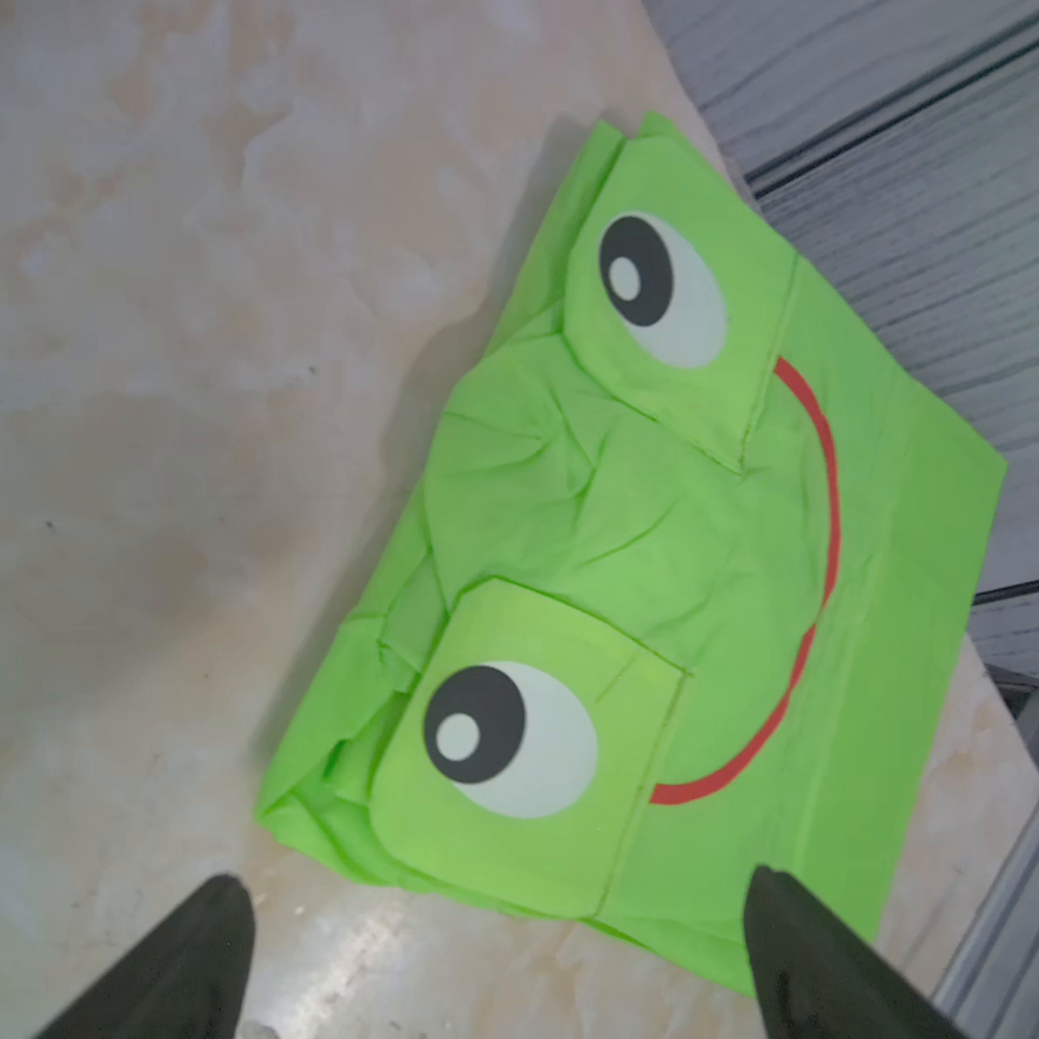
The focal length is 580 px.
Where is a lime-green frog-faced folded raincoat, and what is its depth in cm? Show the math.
Location: (654, 538)
Edges: (538, 918), (845, 301)
Apparent size = √((845 - 538)² + (918 - 301)²) = 689 px
Real size ≈ 23.0 cm
Distance = focal length · real size / apparent size = 580 · 23.0 / 689 = 19.4 cm
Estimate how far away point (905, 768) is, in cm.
23.2
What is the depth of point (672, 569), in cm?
18.6
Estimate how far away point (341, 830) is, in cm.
15.6
